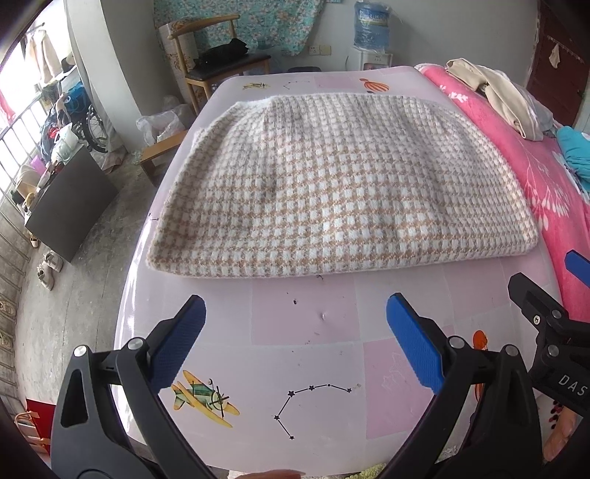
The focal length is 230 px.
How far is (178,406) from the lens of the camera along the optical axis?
0.478 ft

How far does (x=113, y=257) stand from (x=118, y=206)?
0.333m

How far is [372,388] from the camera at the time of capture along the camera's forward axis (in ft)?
0.497

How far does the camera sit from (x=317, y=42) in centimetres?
122.6

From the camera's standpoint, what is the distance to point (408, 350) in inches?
3.28

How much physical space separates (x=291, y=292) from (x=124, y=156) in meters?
1.720

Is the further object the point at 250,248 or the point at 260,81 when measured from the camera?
the point at 260,81

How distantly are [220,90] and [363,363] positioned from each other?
62.6 centimetres

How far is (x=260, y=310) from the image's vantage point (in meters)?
0.193

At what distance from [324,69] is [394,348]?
1.891 m

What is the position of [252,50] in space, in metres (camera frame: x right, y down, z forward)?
(-0.309, -1.307, 1.186)

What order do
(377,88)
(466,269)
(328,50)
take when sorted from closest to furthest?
(466,269) → (377,88) → (328,50)

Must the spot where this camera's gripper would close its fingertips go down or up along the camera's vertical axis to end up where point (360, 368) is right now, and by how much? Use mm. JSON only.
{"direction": "down", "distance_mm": 77}

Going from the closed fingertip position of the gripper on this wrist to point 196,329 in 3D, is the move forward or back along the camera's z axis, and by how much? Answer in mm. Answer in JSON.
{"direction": "back", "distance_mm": 32}

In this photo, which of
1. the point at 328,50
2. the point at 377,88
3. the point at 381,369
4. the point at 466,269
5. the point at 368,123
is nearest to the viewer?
the point at 381,369

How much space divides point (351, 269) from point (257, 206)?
0.356 ft

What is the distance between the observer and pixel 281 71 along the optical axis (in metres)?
1.367

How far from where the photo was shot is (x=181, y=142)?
0.886m

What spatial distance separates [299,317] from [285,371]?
49mm

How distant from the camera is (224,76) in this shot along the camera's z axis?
2.775 feet

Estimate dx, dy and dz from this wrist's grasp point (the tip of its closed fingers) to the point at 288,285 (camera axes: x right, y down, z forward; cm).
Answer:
(-0.7, 1.0, 7.3)

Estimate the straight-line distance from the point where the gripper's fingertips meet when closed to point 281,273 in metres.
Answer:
0.064

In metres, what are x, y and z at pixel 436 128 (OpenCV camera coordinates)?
(0.197, -0.150, 0.248)

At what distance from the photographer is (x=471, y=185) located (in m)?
0.206

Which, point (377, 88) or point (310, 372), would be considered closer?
point (310, 372)

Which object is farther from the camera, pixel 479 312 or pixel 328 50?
pixel 328 50

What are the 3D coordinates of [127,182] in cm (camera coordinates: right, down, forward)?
(-101.9, -31.9, 106.5)
